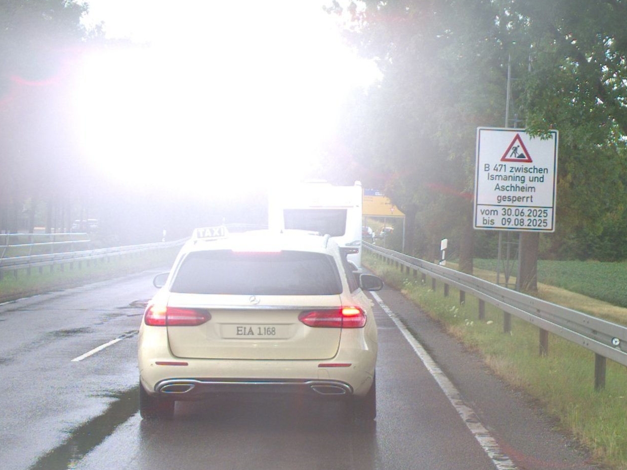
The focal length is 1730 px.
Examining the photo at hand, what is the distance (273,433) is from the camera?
12.5 meters

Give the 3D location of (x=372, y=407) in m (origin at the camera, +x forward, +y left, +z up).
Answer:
(12.63, -0.43, -1.26)

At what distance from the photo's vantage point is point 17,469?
11036mm

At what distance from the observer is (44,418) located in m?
13.9

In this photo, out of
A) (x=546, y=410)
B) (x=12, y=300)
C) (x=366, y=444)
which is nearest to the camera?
(x=366, y=444)

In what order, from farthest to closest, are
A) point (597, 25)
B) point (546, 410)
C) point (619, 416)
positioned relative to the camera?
point (597, 25) > point (546, 410) > point (619, 416)

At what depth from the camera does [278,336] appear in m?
12.4

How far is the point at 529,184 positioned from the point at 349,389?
30.3 meters

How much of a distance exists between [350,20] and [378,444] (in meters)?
38.1

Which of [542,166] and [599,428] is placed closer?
[599,428]

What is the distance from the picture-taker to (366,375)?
12.4m

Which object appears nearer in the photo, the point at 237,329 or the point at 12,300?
the point at 237,329

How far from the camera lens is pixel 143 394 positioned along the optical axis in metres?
12.4

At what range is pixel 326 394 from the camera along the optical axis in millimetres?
12390

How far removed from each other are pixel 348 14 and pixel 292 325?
36.9m

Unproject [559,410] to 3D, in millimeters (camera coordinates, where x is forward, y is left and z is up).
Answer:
(14135, -2021, -1438)

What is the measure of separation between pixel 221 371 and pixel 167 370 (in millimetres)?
438

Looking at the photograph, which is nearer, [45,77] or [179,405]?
[179,405]

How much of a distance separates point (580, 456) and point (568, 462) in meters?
0.21

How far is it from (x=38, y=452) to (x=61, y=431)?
3.60 ft

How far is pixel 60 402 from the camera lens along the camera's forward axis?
15.0m

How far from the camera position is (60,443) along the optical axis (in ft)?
40.0

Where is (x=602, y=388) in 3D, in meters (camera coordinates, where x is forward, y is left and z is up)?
(15.16, -2.55, -1.35)
